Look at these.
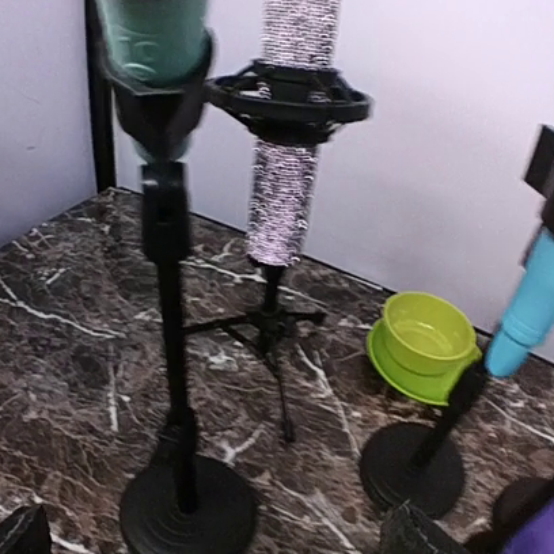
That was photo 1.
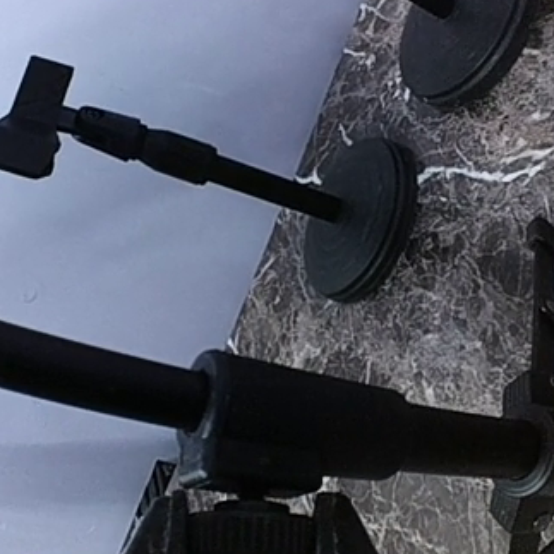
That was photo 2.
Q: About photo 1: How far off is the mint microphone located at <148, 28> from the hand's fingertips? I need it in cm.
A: Roughly 13.1 centimetres.
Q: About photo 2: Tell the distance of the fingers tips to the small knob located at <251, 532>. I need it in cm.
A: Around 1.4 centimetres, I'd say.
